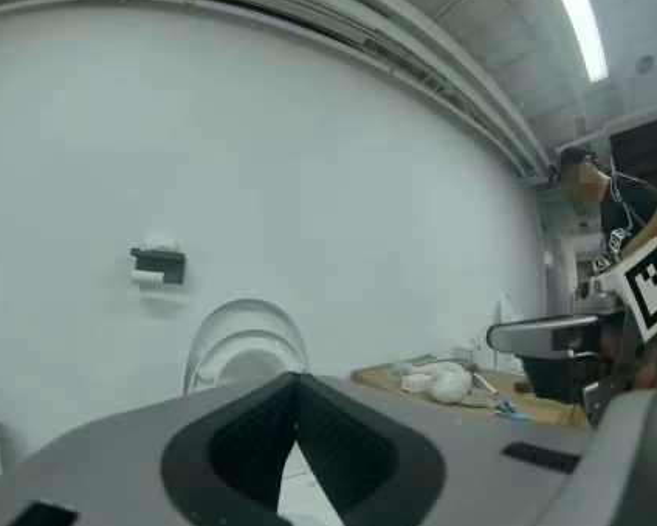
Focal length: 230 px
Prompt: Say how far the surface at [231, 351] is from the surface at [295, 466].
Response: approx. 39.8 cm

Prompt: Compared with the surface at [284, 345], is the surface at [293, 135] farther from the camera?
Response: yes

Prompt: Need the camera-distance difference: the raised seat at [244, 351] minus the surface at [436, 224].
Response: approx. -89.9 cm

